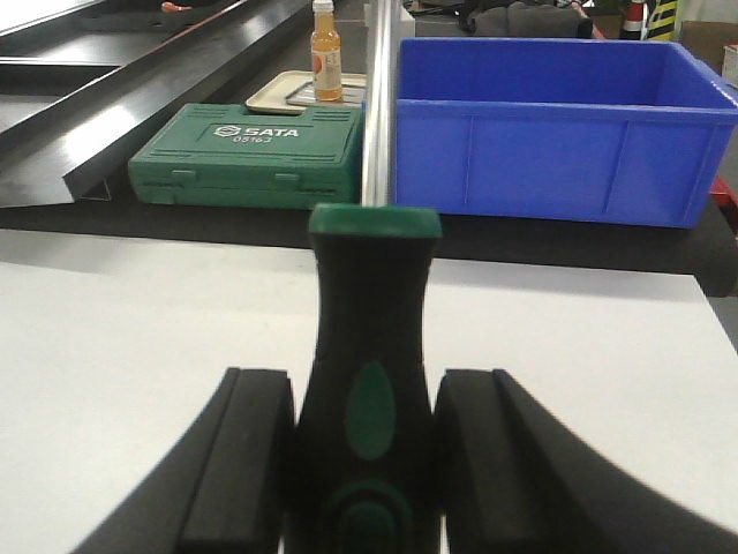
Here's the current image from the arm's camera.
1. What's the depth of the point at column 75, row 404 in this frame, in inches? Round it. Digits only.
24
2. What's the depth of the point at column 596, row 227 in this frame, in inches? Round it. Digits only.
32
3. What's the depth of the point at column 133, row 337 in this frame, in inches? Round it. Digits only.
27
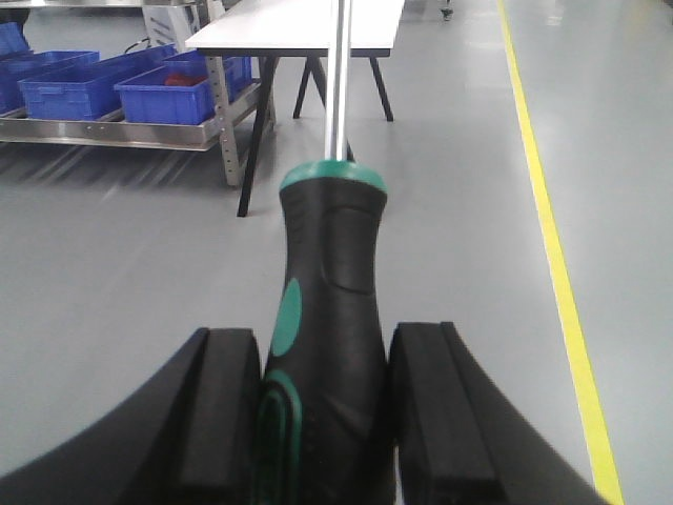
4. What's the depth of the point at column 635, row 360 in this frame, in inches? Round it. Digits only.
58
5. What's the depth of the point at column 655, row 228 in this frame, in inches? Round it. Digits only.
78
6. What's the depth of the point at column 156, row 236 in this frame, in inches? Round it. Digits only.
80
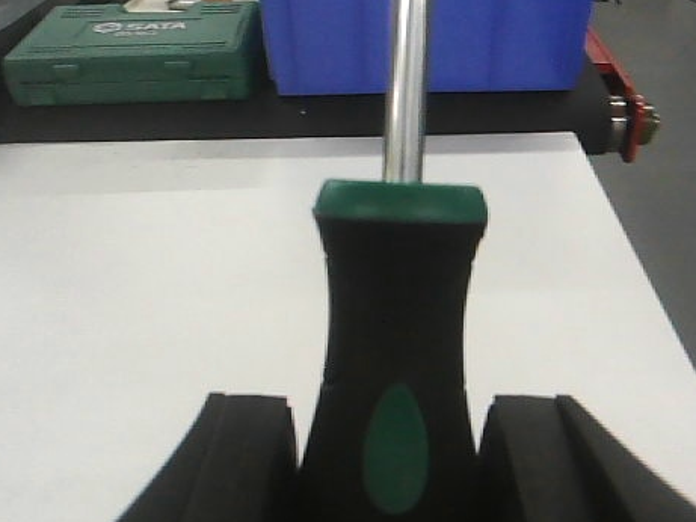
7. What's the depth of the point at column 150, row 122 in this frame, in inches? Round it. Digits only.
43
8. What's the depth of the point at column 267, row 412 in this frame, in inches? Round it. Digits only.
4
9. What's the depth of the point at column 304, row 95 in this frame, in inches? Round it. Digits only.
44
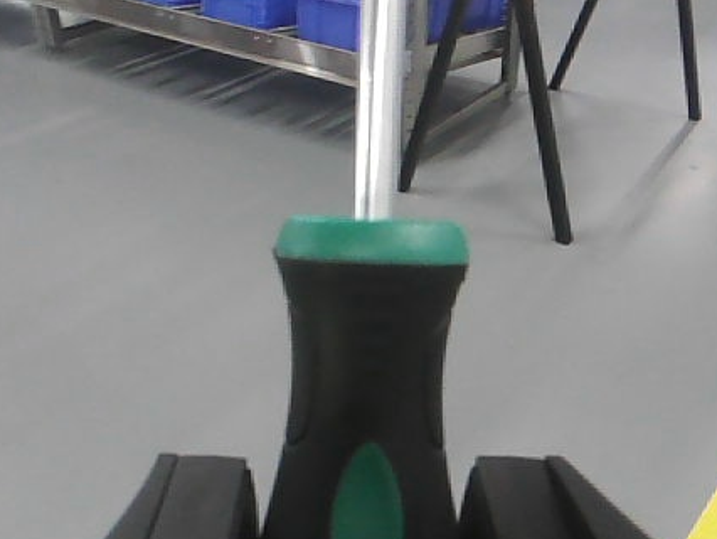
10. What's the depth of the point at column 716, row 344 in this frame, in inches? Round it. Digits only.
74
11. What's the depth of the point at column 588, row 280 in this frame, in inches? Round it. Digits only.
83
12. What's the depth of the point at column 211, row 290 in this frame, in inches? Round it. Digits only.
83
